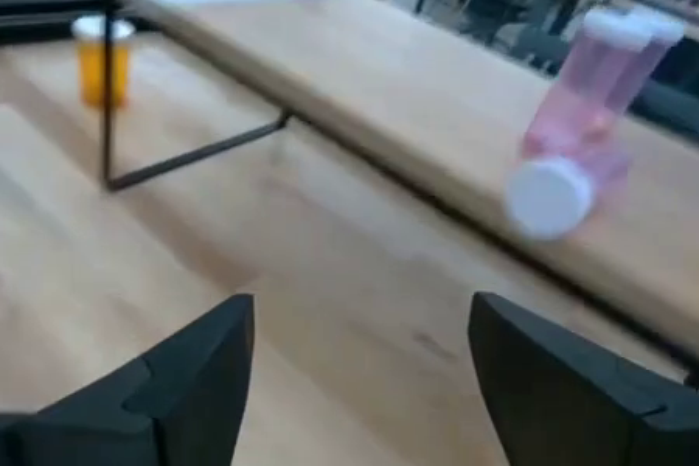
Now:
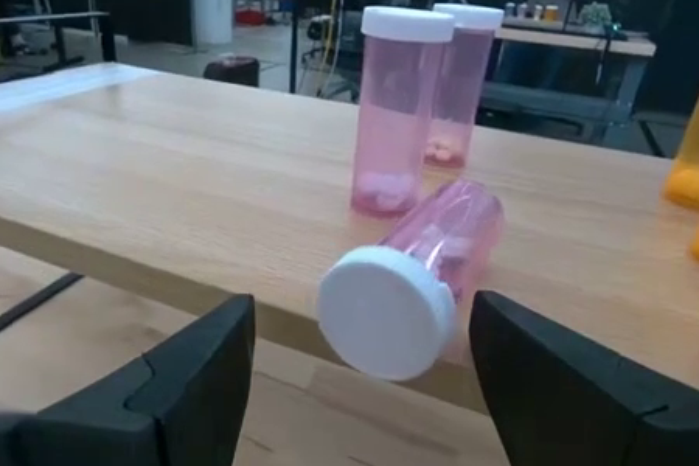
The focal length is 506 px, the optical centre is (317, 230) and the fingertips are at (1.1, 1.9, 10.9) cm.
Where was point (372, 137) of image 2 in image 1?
[553, 104]
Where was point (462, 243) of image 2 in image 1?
[601, 181]
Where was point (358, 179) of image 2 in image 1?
[534, 127]
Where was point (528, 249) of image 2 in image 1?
[635, 205]
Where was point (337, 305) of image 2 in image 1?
[526, 184]
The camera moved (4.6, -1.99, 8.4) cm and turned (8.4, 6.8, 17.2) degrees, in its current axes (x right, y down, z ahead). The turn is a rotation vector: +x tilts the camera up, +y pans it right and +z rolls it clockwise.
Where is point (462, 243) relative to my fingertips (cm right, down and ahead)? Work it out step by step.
Same point in image 1: (601, 181)
Lens distortion: small
Without the rotation = (601, 181) rotated by (-8.4, -6.8, -17.2) degrees = (510, 187)
Shift in y = 187 - 243 = -56 px
Pixels from centre = 187 - 230 = -43 px
Depth = (focal length · move down - pixels from centre · move ahead) / shift = (506 · (-1.99) - (-43) · 8.4) / (-56) = (-1006.94 - (-361.2)) / (-56) = -645.74 / (-56) = 11.5 cm
Right of the camera = (x - centre x) · depth / focal length = (462 - 317) · 11.5 / 506 = 3.3 cm
Down from the camera = (y - centre y) · depth / focal length = (243 - 230) · 11.5 / 506 = 0.3 cm
Offset = (right, down, depth) - fingertips = (3.3, 0.3, 11.5) - (1.1, 1.9, 10.9) = (2.2, -1.6, 0.6) cm
Would closing now pinch that exact spot? maybe
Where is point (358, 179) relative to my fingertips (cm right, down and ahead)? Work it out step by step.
Same point in image 1: (534, 127)
Lens distortion: small
Without the rotation = (534, 127) rotated by (-8.4, -6.8, -17.2) degrees = (436, 157)
Shift in x = 436 - 358 = 78 px
Pixels from centre = 436 - 317 = 119 px
Depth = (focal length · move right - pixels from centre · move ahead) / shift = (506 · 4.6 - 119 · 8.4) / 78 = (2327.6 - 999.6) / 78 = 1328 / 78 = 17.0 cm
Right of the camera = (x - centre x) · depth / focal length = (358 - 317) · 17.0 / 506 = 1.4 cm
Down from the camera = (y - centre y) · depth / focal length = (179 - 230) · 17.0 / 506 = -1.7 cm
Offset = (right, down, depth) - fingertips = (1.4, -1.7, 17.0) - (1.1, 1.9, 10.9) = (0.3, -3.6, 6.1) cm
Would closing now pinch that exact spot? no
